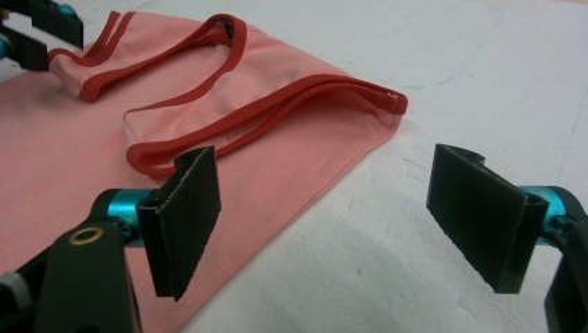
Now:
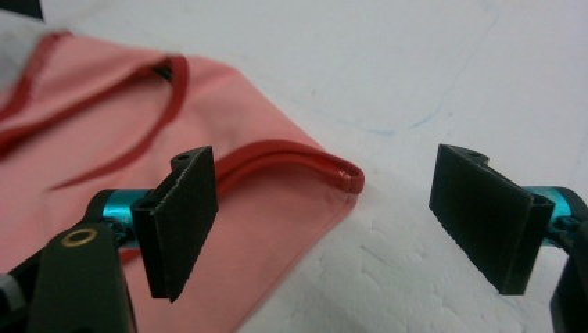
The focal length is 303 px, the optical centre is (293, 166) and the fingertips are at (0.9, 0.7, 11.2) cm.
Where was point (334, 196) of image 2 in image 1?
[380, 117]
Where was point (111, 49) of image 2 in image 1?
[180, 20]
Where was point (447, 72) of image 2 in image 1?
[464, 50]
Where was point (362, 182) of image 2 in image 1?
[406, 105]
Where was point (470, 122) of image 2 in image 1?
[488, 81]
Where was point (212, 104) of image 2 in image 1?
[269, 57]
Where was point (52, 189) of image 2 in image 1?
[131, 115]
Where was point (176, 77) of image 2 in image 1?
[236, 36]
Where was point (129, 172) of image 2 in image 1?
[193, 105]
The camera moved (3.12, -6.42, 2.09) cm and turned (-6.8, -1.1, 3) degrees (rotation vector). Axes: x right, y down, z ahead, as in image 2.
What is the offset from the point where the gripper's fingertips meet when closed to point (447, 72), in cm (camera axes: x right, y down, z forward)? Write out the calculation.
Match in image 1: (464, 50)
Lens distortion: small
Corrected for the turn = (464, 50) rotated by (6.8, 1.1, -3) degrees = (474, -5)
Disparity in y = -5 - 72 = -77 px
Pixels from centre = -5 - 166 = -171 px
Depth = (focal length * move down - pixels from centre * move ahead) / disparity = (303 * (-6.42) - (-171) * 2.09) / (-77) = (-1945.26 - (-357.39)) / (-77) = -1587.87 / (-77) = 20.6 cm
Right of the camera = (x - centre x) * depth / focal length = (447 - 293) * 20.6 / 303 = 10.5 cm
Down from the camera = (y - centre y) * depth / focal length = (72 - 166) * 20.6 / 303 = -6.4 cm
From the fingertips = (right, down, depth) - fingertips = (10.5, -6.4, 20.6) - (0.9, 0.7, 11.2) = (9.6, -7.1, 9.4) cm
Would closing now pinch that exact spot? no
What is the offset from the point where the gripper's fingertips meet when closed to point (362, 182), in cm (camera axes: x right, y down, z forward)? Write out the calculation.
Match in image 1: (406, 105)
Lens distortion: small
Corrected for the turn = (406, 105) rotated by (6.8, 1.1, -3) degrees = (412, 60)
Disparity in y = 60 - 182 = -122 px
Pixels from centre = 60 - 166 = -106 px
Depth = (focal length * move down - pixels from centre * move ahead) / disparity = (303 * (-6.42) - (-106) * 2.09) / (-122) = (-1945.26 - (-221.54)) / (-122) = -1723.72 / (-122) = 14.1 cm
Right of the camera = (x - centre x) * depth / focal length = (362 - 293) * 14.1 / 303 = 3.2 cm
Down from the camera = (y - centre y) * depth / focal length = (182 - 166) * 14.1 / 303 = 0.7 cm
From the fingertips = (right, down, depth) - fingertips = (3.2, 0.7, 14.1) - (0.9, 0.7, 11.2) = (2.3, 0.0, 2.9) cm
Would closing now pinch that exact spot? no
